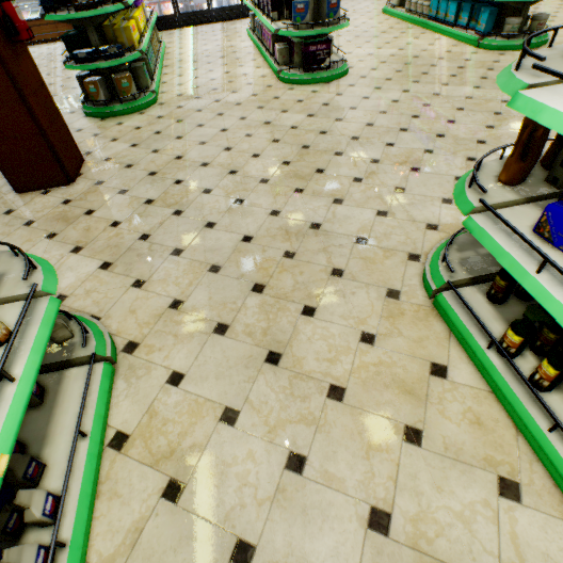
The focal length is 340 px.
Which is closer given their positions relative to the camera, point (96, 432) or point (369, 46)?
point (96, 432)

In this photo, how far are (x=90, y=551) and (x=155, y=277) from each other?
5.84ft

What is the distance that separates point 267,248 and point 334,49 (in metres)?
6.45

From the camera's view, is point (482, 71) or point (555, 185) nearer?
point (555, 185)

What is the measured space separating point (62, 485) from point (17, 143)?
11.9 feet

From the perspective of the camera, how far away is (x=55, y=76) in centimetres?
771

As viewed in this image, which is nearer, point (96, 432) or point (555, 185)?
point (96, 432)

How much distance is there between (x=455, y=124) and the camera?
4313 mm

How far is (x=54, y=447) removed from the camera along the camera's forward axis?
1.72m

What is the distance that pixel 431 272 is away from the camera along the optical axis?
2.45m

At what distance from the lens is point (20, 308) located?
160 cm

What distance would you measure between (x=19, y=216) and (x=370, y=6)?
1142 centimetres

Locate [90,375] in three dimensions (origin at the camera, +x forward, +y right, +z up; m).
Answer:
(1.89, -1.08, -0.53)

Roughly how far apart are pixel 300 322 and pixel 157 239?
5.39 ft

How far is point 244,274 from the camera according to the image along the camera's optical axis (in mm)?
2720

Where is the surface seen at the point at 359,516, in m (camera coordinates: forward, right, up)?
(1.57, 0.36, -1.07)

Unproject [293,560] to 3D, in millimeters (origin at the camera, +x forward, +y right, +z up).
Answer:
(1471, 51, -1203)

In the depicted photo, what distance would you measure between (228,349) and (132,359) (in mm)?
643

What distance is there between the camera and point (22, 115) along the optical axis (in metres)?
3.41

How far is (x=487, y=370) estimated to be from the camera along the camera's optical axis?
6.26ft

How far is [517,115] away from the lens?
14.2 ft

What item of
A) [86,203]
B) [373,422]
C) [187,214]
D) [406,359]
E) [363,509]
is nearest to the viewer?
[363,509]

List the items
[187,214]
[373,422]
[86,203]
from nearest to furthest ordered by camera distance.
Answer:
[373,422]
[187,214]
[86,203]
